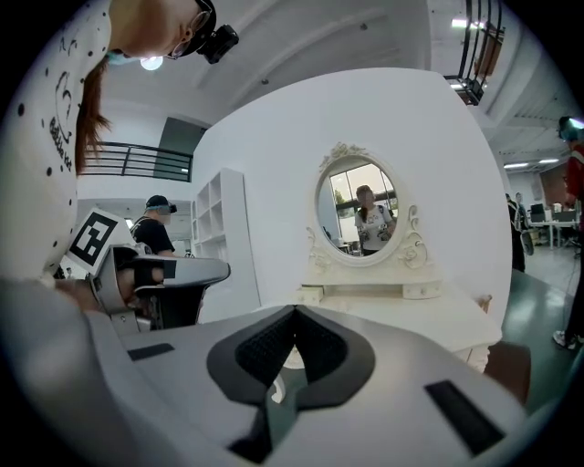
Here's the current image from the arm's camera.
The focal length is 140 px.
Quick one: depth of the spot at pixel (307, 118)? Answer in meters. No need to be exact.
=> 0.86 meters
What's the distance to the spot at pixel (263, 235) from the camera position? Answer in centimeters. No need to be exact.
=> 120 centimeters
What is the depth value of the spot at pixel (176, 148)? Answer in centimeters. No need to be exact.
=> 258 centimeters
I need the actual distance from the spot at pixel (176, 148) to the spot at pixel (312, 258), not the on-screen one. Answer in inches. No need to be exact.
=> 171 inches
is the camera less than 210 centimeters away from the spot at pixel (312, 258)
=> yes
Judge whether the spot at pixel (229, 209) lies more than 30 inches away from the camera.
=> yes
